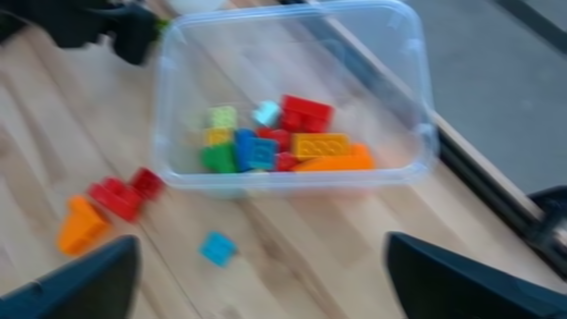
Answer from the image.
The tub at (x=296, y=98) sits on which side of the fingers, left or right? right
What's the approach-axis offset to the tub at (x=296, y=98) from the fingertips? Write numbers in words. thirty-eight centimetres
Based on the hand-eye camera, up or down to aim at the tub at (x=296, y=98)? up
